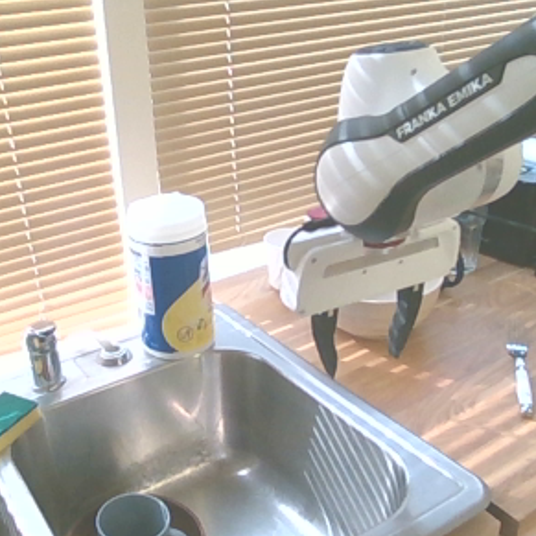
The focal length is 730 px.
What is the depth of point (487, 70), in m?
0.452
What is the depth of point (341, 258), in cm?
72.0
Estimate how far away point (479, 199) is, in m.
0.599
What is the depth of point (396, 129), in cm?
51.5
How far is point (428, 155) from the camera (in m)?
0.500
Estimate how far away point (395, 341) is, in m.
0.823
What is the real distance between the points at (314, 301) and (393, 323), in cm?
14.2
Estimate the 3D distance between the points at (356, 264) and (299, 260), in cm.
6.7
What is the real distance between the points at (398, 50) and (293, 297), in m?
0.251
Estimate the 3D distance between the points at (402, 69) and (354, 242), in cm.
17.5
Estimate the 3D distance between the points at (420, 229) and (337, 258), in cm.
9.0
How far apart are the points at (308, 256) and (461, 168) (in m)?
0.230
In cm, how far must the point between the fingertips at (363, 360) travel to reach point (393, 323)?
5.3
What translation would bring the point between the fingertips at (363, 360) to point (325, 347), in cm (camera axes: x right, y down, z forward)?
-4.9, -2.0, -3.6
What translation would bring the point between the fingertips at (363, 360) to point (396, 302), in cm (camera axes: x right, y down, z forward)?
3.4, -6.5, -1.4
